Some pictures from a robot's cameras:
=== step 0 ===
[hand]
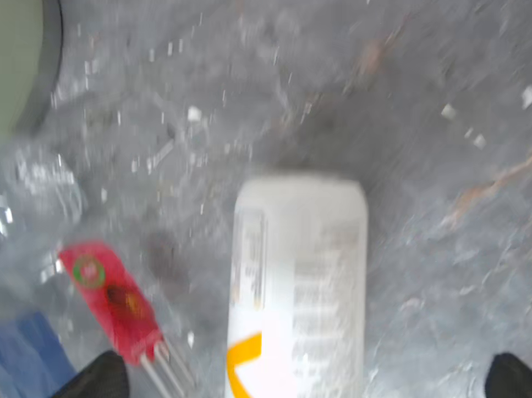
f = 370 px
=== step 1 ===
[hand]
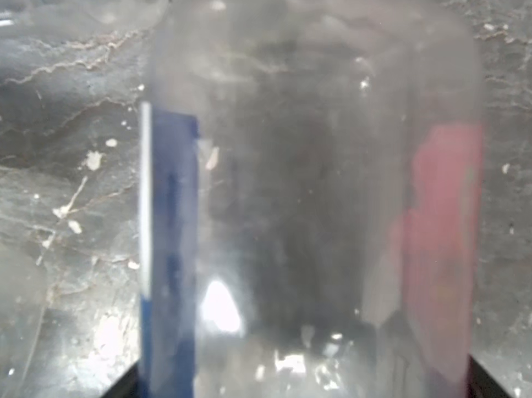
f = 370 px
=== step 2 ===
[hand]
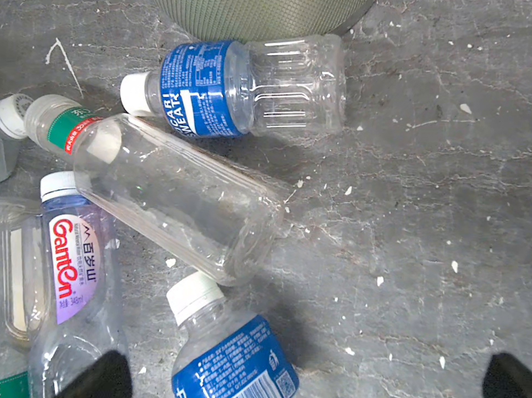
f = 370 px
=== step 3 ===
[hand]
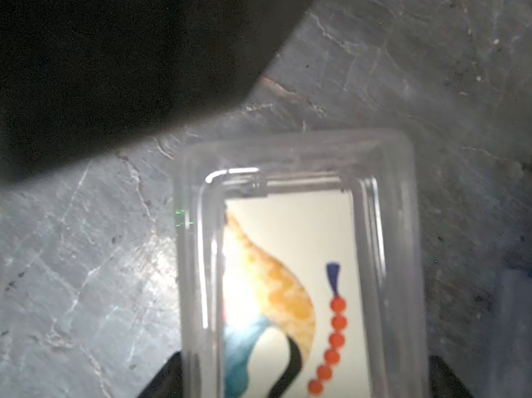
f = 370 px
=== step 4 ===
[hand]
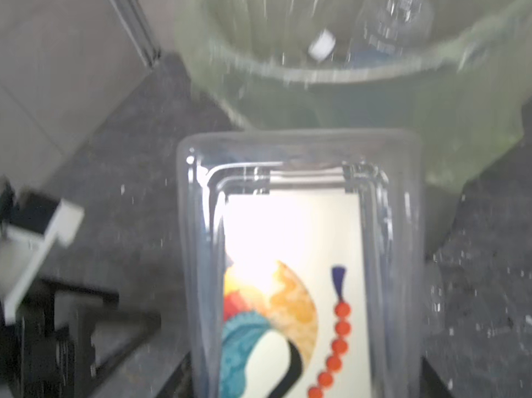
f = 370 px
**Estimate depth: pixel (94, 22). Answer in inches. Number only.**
29.5

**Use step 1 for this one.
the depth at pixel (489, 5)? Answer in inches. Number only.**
4.2

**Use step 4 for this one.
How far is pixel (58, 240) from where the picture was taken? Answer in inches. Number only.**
13.4

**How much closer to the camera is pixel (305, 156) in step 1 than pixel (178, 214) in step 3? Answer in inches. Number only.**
1.5

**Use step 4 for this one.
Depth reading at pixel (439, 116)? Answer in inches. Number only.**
8.0

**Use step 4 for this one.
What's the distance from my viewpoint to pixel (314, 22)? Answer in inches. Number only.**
15.7

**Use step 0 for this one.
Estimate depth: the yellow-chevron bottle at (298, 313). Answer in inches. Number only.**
6.4

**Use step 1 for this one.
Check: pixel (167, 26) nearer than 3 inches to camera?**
no

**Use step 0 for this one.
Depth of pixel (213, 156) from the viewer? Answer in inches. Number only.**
9.5

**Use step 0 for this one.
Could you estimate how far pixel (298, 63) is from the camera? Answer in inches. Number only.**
9.1

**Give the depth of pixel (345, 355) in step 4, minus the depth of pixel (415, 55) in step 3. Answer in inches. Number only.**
-2.2

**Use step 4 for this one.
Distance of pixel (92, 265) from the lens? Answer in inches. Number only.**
21.4

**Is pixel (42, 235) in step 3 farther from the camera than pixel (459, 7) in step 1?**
yes

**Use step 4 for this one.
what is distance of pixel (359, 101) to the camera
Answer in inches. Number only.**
7.7

